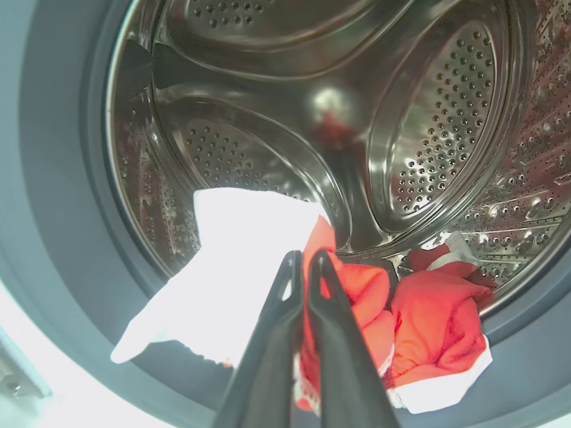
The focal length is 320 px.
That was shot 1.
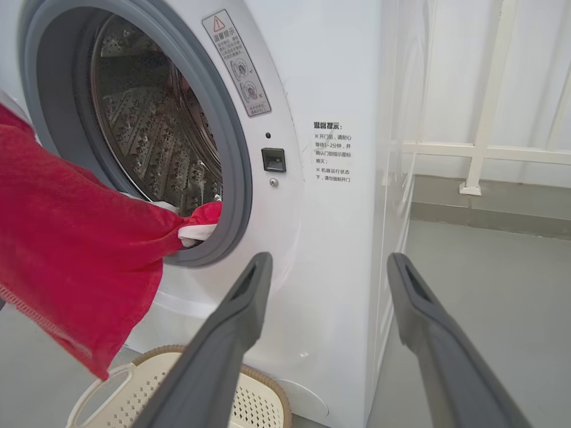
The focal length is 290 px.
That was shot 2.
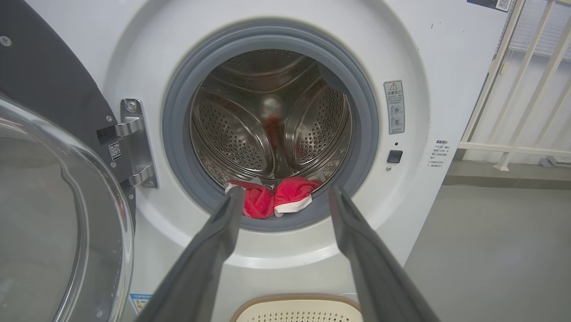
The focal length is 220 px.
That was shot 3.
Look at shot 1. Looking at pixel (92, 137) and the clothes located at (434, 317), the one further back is the clothes located at (434, 317).
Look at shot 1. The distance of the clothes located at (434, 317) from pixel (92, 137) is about 9.6 inches.
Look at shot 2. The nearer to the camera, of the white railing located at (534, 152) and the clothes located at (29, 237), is the clothes.
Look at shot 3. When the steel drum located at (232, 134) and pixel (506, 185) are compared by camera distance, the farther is pixel (506, 185).
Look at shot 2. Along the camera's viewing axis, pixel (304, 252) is 11.3 inches out.
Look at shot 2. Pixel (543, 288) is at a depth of 26.1 inches.
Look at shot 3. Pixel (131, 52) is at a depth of 10.4 inches.
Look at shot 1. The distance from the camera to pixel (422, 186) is 18.6 inches.
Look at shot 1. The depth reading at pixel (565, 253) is 7.6 inches.
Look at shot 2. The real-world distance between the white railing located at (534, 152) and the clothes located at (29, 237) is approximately 46.3 inches.
